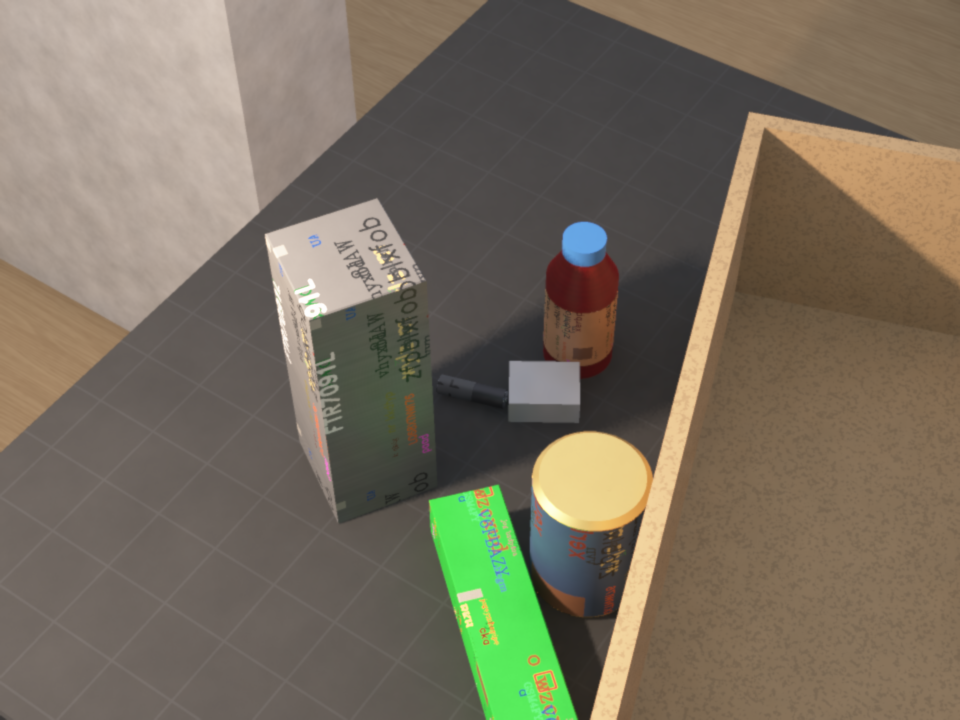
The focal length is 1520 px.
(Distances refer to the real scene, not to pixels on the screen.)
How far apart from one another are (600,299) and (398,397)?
0.575ft

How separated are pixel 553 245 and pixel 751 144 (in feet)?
0.733

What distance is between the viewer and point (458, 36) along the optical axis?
137.3 cm

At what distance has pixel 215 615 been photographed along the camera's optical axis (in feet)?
3.266

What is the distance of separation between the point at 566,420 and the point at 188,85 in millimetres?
876

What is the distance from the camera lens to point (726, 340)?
1.138 meters

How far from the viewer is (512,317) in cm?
115.8

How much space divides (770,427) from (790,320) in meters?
0.104

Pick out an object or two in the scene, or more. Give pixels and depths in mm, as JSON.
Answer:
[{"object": "can", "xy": [586, 521], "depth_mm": 909}, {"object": "block", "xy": [544, 391], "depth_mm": 1085}]

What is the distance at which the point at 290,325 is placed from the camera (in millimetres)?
947

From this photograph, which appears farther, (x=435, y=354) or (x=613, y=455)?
(x=435, y=354)

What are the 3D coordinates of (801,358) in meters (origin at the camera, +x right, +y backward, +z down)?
(0.237, -1.126, -0.001)

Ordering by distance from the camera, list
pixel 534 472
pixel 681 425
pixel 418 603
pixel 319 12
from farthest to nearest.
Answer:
pixel 319 12
pixel 418 603
pixel 534 472
pixel 681 425

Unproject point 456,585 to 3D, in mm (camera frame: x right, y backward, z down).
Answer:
(-15, -965, 143)

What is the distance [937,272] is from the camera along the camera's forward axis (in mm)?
1096

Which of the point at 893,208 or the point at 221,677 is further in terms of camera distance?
the point at 893,208

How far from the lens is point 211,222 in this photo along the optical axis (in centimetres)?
196.1

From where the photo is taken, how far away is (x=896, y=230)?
107.7 centimetres
